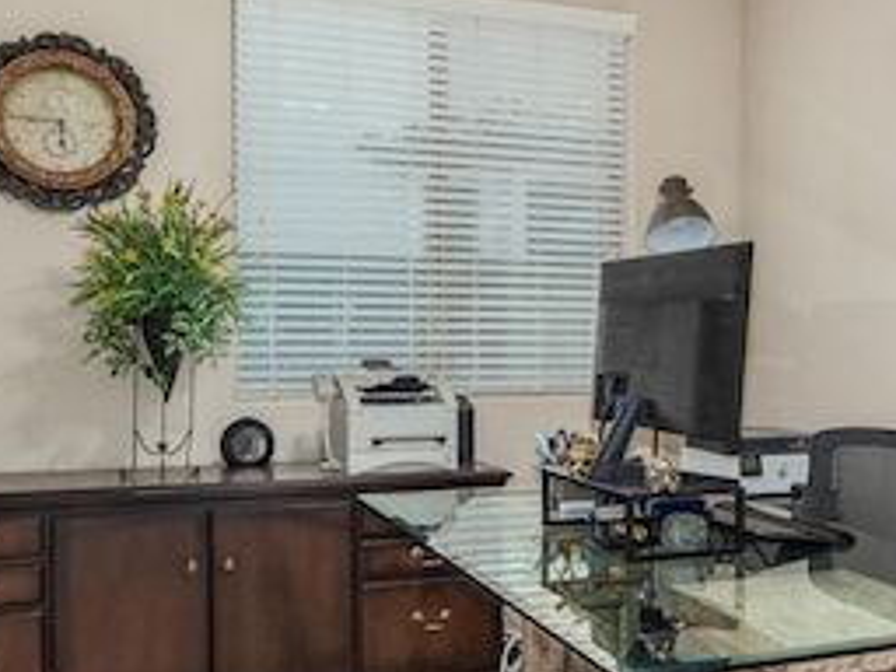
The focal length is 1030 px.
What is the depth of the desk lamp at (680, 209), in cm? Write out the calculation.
Edges: (678, 174), (678, 252)
Physical size ~ 29.7 cm
Size in pixels = 252 - 174 = 78 px
Depth = focal length * physical size / size in pixels = 1030 * 29.7 / 78 = 392.2 cm
